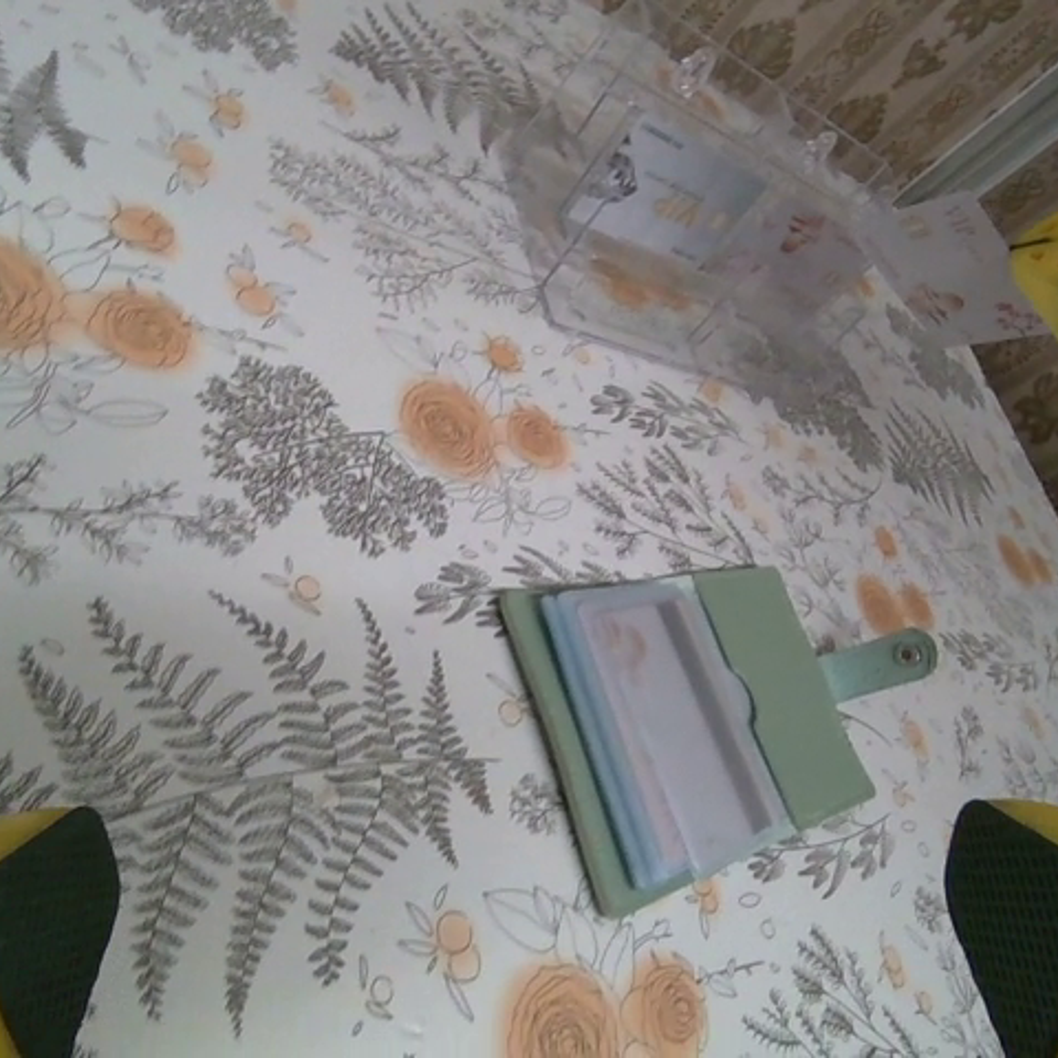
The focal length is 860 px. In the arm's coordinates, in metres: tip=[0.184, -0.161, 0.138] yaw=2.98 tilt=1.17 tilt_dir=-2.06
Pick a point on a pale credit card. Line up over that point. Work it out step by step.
Pale credit card: pixel (682, 715)
Where the gripper would land: (158, 979)
Offset right in the image ≈ 0.153 m
Offset up in the image ≈ 0.091 m
Image right, in the arm's axes = (cos(yaw), sin(yaw)) = (cos(2.98), sin(2.98)) = (-0.987, 0.161)
Image up, in the arm's axes = (-sin(yaw), cos(yaw)) = (-0.161, -0.987)
Move = offset right × image right + offset up × image up = 0.153 × (-0.987, 0.161) + 0.091 × (-0.161, -0.987) = (-0.166, -0.065) m
Goal = tip + move = (0.184, -0.161) + (-0.166, -0.065) = (0.018, -0.226) m
Distance to move = √((-0.166)² + (-0.065)²) = 0.178 m
Lined up to begin with (within 0.02 m)? 0.178 ≥ 0.02, so no
